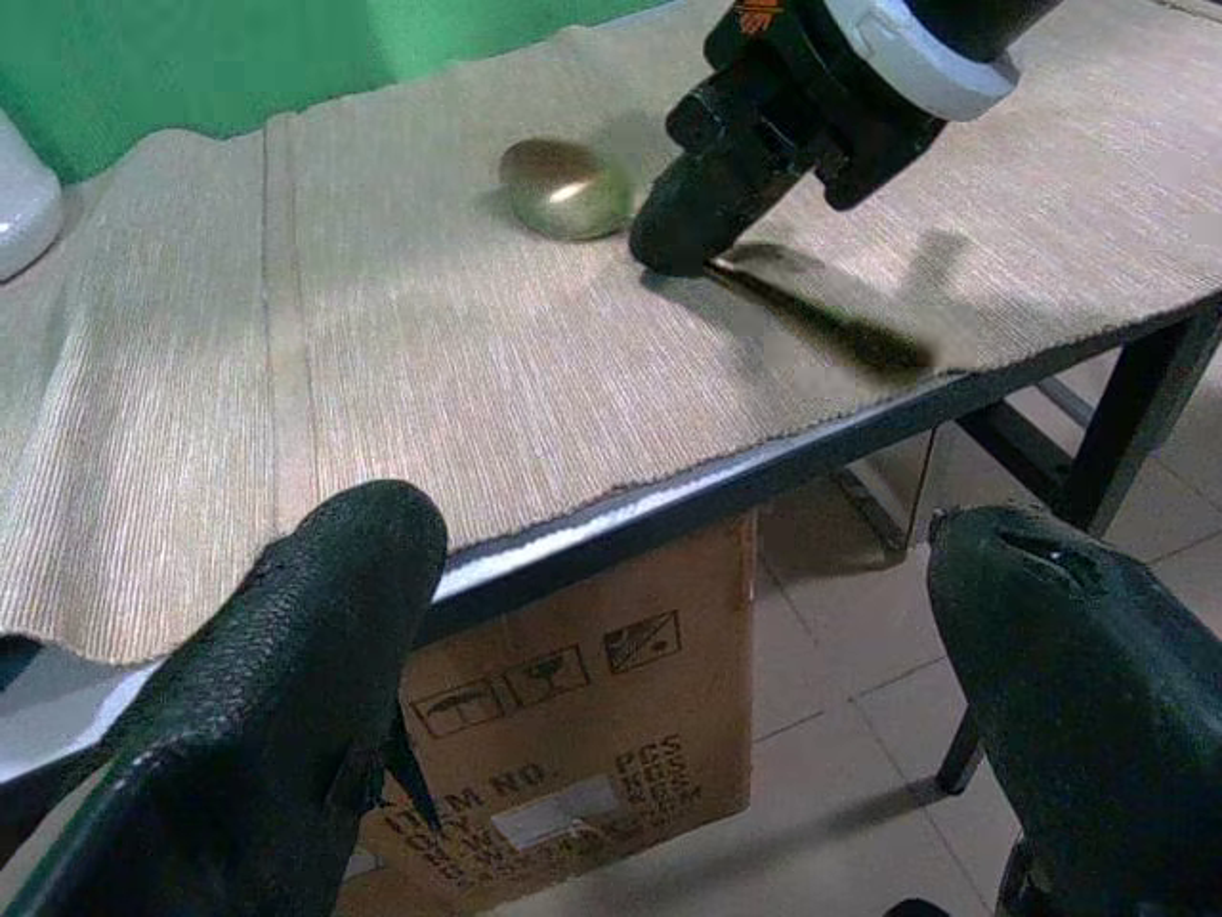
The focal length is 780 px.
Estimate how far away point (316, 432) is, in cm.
24.1
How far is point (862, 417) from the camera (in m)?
0.223
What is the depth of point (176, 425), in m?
0.251
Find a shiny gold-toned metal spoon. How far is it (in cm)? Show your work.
Pixel: (569, 195)
Edges: (506, 189), (631, 189)
Span in the image = 631 - 506 = 125 px
Real span ≈ 5.1 cm
Distance from the camera = focal length · real span / span in the image = 780 · 5.1 / 125 = 31.8 cm
